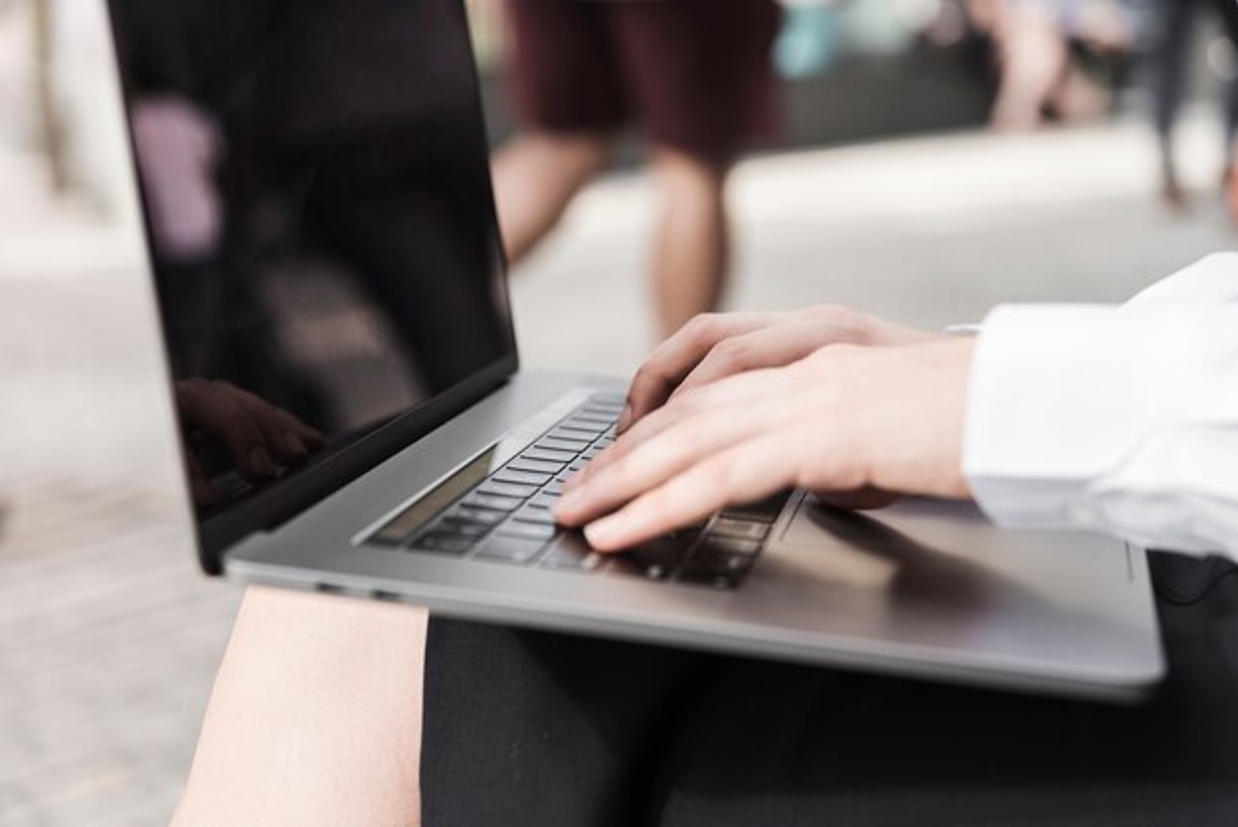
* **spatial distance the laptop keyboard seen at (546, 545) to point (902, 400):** 14.9 centimeters.
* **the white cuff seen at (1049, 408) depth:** 89.4 centimeters.
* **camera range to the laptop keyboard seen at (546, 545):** 92.7 centimeters.
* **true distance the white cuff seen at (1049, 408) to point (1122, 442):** 3.0 centimeters.
